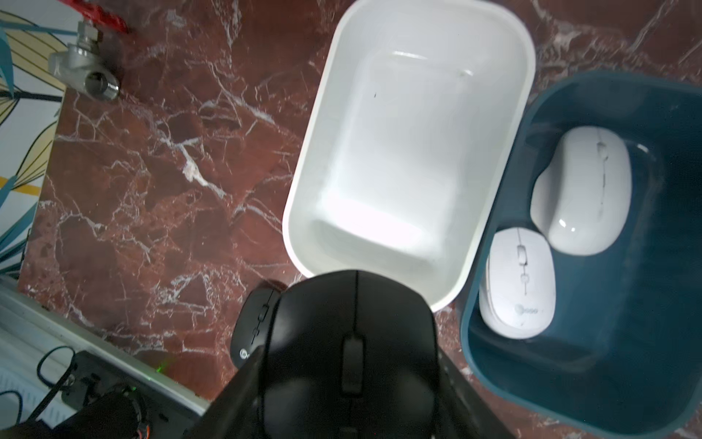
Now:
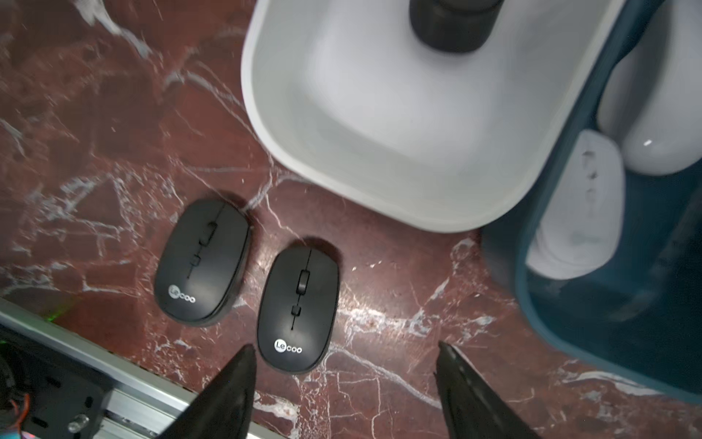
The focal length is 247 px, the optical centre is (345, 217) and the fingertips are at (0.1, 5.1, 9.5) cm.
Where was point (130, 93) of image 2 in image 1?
[213, 220]
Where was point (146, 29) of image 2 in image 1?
[222, 181]
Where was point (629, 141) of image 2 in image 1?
[552, 235]
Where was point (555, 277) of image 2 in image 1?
[512, 337]
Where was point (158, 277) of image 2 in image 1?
[232, 342]
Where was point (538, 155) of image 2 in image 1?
[465, 265]
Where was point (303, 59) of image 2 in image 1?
[317, 196]
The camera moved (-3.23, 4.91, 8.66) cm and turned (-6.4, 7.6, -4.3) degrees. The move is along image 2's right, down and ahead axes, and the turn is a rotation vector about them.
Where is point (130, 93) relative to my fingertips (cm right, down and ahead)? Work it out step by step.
In image 1: (213, 220)
Lens distortion: small, but non-square pixels can throw off triangulation
Depth ~ 19.7 cm
Right of the camera ~ -17.3 cm
Down from the camera ~ -9.3 cm
Offset = (right, down, depth) - fingertips = (-17.3, -9.3, 19.7) - (0.1, 5.1, 9.5) = (-17.4, -14.4, 10.2) cm
Between the fingers? no
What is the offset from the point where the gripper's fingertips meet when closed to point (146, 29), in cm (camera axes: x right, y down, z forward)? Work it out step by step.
In image 1: (222, 181)
Lens distortion: small, but non-square pixels can throw off triangulation
Depth ~ 19.2 cm
Right of the camera ~ -15.6 cm
Down from the camera ~ -13.7 cm
Offset = (right, down, depth) - fingertips = (-15.6, -13.7, 19.2) - (0.1, 5.1, 9.5) = (-15.7, -18.8, 9.7) cm
Between the fingers? no
